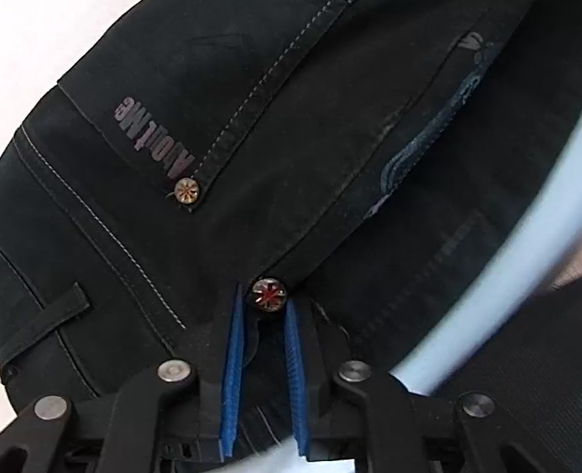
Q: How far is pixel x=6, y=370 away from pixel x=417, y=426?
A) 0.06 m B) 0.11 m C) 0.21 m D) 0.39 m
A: C)
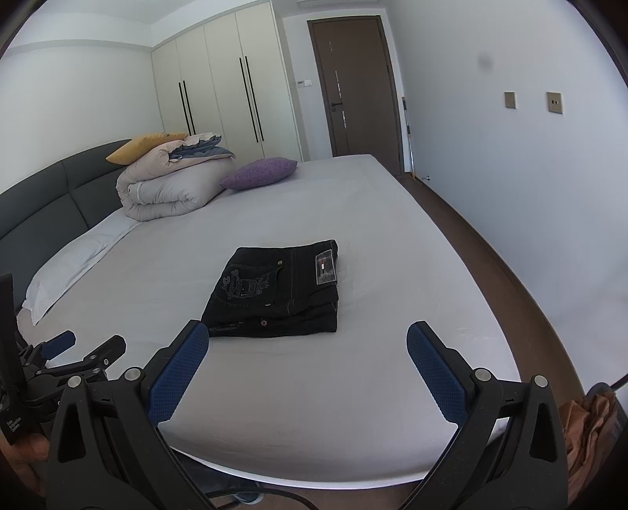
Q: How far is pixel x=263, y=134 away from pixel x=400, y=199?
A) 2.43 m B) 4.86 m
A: A)
